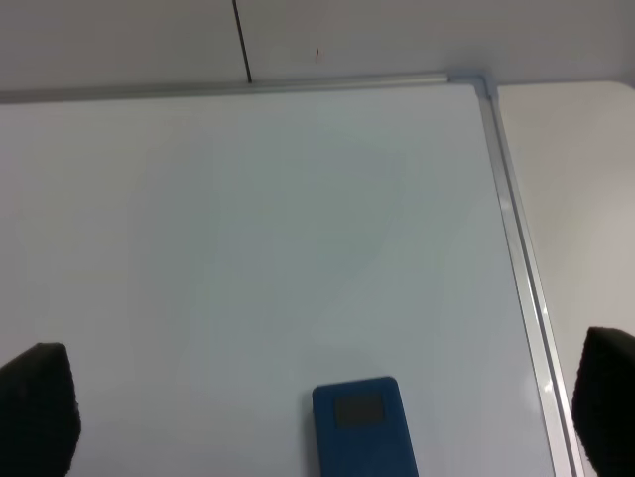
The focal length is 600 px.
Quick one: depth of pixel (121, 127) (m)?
0.544
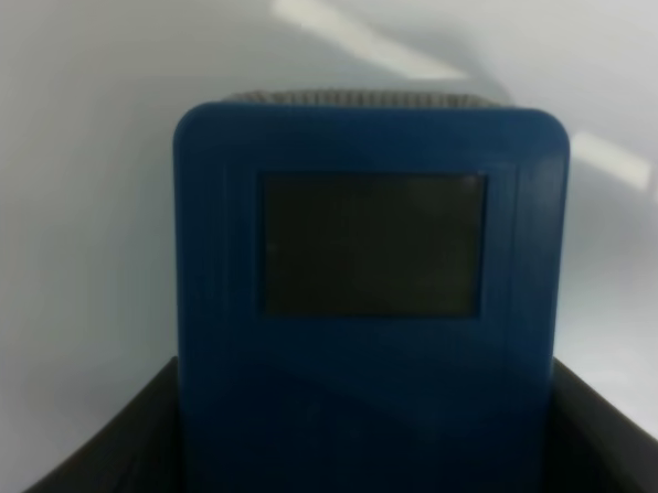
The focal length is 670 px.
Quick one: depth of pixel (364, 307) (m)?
0.103
